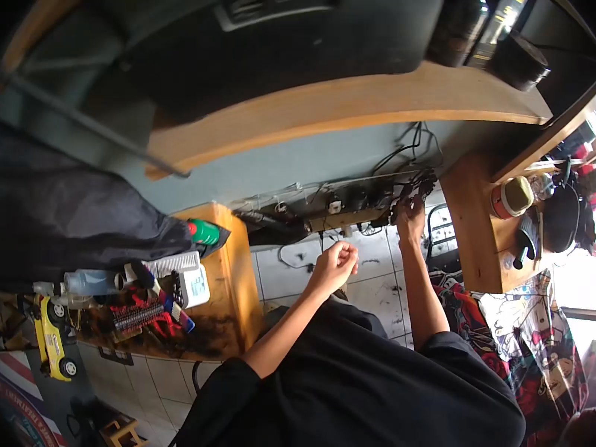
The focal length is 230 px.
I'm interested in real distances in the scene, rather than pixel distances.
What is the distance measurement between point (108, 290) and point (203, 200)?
1.112ft

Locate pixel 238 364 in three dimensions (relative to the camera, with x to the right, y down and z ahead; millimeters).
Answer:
(-97, 227, 310)

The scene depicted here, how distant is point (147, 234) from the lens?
9.50 inches

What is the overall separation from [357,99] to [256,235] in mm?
642

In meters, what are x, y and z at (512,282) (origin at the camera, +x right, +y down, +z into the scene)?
(0.518, 0.137, 0.351)

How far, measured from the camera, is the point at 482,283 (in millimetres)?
439

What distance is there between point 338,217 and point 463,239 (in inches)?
15.61

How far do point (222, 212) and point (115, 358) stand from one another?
7.020 feet

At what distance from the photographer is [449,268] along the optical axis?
1.00m

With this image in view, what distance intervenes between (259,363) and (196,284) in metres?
0.19

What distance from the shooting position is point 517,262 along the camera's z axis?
0.33m

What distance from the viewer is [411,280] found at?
404mm

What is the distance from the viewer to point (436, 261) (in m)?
1.08

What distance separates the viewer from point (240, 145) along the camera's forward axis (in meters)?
0.13

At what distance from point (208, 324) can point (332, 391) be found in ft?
0.99

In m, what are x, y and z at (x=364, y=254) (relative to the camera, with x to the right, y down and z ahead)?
(0.387, 0.177, 1.286)

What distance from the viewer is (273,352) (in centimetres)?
33.2

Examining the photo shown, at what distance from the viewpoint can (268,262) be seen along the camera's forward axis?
1358 millimetres
